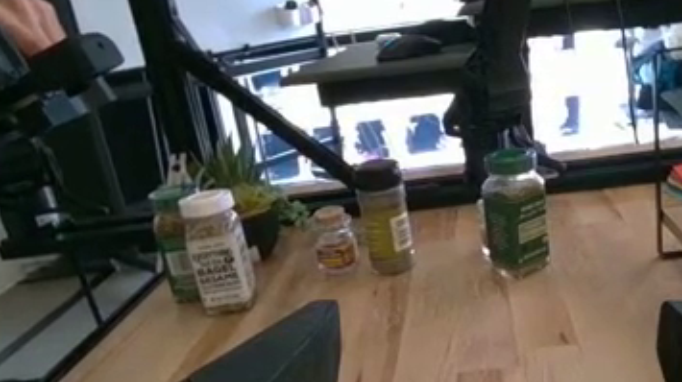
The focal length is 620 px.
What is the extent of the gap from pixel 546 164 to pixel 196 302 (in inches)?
17.13

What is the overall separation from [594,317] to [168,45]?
54.5cm

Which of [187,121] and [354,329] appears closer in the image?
[354,329]

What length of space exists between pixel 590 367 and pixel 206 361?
0.965 feet

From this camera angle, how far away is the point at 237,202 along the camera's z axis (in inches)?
26.62

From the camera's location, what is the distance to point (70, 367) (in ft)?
1.787

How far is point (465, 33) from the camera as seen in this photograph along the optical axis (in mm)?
743

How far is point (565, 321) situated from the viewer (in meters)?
0.448

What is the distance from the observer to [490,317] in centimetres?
47.8

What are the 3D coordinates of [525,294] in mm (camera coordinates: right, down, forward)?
(154, 86, 501)

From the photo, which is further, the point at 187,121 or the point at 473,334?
the point at 187,121

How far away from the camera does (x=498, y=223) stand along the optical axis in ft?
1.736

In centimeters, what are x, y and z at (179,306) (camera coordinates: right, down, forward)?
(-15.1, 11.1, 62.2)

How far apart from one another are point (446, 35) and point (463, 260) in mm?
299

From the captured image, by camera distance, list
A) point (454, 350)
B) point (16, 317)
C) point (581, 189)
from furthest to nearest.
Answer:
1. point (16, 317)
2. point (581, 189)
3. point (454, 350)

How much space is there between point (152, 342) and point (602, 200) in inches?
19.13

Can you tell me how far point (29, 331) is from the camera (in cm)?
256.9

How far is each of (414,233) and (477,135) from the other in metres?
0.142

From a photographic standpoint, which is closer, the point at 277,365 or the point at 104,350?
the point at 277,365

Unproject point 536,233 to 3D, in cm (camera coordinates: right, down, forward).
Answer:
(17.2, 3.7, 52.6)

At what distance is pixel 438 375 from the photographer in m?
0.419

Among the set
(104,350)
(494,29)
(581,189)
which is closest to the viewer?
(104,350)

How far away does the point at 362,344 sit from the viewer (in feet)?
1.580
